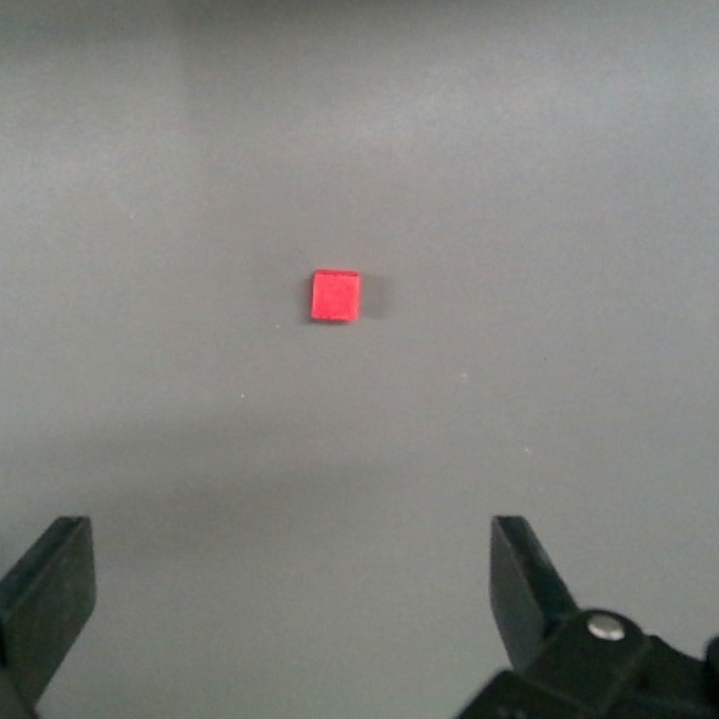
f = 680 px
[request] Along the viewing direction, how far away is the red cube? A rough figure will do.
[reply] 22 in.
[request] Tell me if the red cube is wider than 0.6 in.
[reply] Yep.
